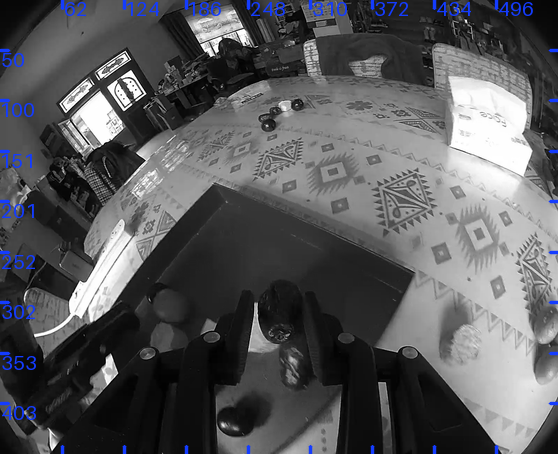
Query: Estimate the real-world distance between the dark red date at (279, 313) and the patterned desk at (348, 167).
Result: 0.7 ft.
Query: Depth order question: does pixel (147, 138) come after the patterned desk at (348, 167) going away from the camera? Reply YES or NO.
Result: YES.
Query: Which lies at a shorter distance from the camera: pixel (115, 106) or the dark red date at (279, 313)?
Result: The dark red date at (279, 313).
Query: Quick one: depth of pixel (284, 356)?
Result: 0.4 ft.
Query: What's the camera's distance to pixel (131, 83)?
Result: 9.4 ft.
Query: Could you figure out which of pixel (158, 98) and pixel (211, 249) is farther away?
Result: Pixel (158, 98).
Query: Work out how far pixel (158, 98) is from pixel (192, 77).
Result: 3.0 ft.
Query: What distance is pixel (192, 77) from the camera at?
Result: 8.3 ft.
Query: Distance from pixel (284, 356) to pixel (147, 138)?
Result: 16.7 ft.
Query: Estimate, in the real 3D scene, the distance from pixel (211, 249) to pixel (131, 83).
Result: 17.3 ft.
